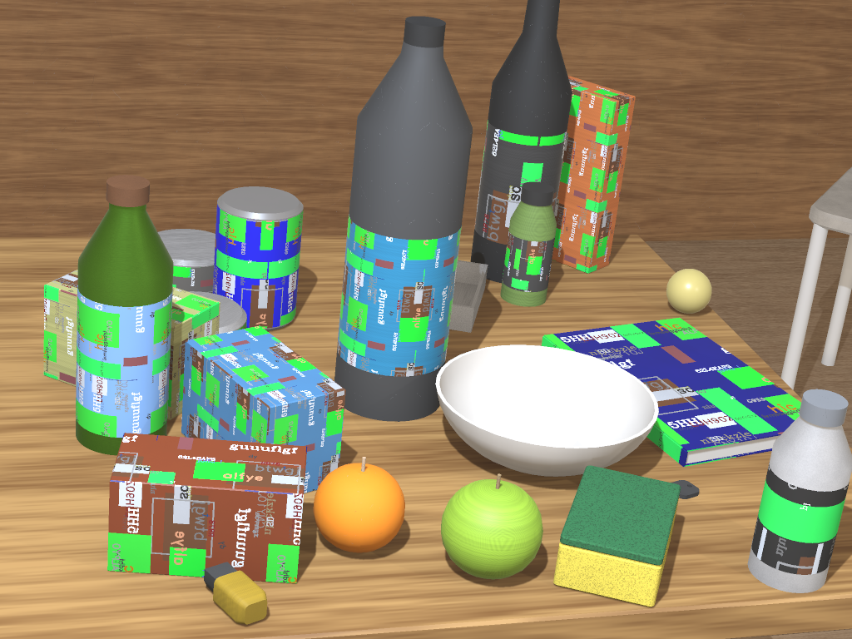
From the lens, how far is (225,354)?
1.18 meters

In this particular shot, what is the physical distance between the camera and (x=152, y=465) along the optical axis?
1042mm

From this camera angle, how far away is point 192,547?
1.04 metres

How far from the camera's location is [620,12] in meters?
3.75

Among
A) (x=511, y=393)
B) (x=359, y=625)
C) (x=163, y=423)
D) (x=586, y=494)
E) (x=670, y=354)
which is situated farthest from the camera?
(x=670, y=354)

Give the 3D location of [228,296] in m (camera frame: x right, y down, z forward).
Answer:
(-0.170, -0.020, 1.391)

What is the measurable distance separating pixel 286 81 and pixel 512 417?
2.40 meters

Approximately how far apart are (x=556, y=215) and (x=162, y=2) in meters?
2.03

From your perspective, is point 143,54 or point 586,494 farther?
point 143,54

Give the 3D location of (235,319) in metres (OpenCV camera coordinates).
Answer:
(-0.158, 0.000, 1.339)

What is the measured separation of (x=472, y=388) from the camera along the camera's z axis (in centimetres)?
128.8

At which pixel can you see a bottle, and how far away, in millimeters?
(803, 497), 1078 millimeters

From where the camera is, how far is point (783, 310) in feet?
12.20

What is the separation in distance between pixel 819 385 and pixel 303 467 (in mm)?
2478

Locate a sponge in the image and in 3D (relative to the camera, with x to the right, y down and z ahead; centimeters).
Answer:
(617, 536), at (12.8, 14.5, 107.6)

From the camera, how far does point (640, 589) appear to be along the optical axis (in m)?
1.07

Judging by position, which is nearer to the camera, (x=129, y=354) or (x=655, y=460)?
(x=129, y=354)

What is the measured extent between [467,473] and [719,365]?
30.3cm

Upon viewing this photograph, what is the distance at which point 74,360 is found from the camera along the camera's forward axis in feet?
4.16
